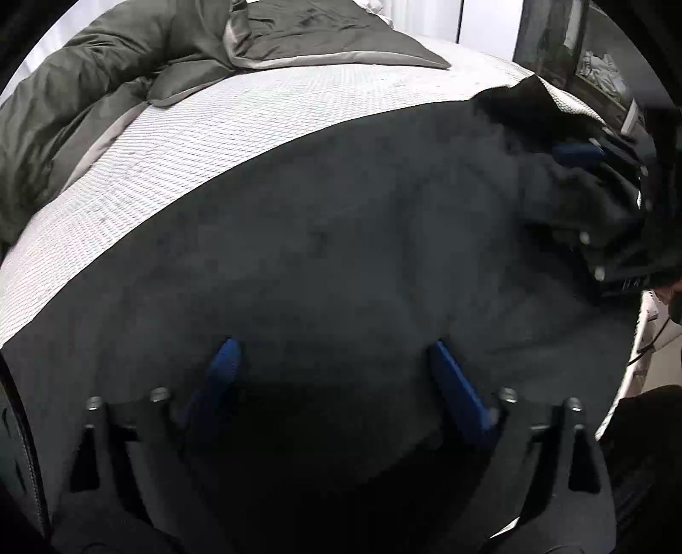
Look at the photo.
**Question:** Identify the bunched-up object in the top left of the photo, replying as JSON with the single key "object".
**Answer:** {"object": "dark grey-green quilt or blanket"}

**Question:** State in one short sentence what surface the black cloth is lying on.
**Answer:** The black cloth is lying on a white, textured surface that looks like a mattress or bed.

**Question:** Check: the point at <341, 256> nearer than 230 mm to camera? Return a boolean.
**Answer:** true

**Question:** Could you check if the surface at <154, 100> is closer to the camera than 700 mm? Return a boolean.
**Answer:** true

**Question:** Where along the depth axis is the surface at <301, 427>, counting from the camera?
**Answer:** roughly 101 mm

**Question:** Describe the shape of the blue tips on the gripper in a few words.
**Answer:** Narrow and elongated, with rounded ends

